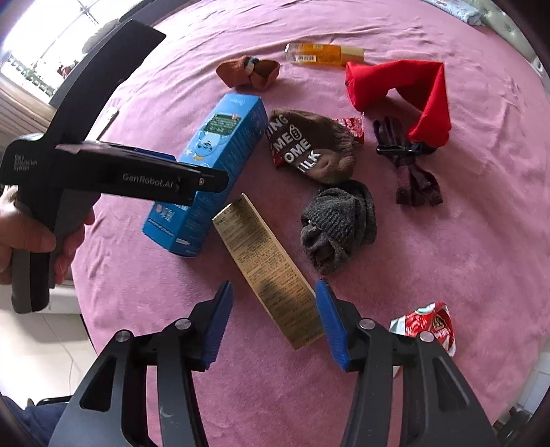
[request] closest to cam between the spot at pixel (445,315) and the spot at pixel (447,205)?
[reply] spot at pixel (445,315)
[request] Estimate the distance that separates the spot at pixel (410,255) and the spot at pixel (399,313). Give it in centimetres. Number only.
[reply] 5.4
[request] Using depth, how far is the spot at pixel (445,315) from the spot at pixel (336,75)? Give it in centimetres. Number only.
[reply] 32.1
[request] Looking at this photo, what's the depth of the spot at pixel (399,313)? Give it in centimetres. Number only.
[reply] 15.4
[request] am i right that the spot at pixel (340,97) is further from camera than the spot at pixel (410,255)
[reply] Yes.
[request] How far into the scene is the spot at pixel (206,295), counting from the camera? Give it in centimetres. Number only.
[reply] 19.8
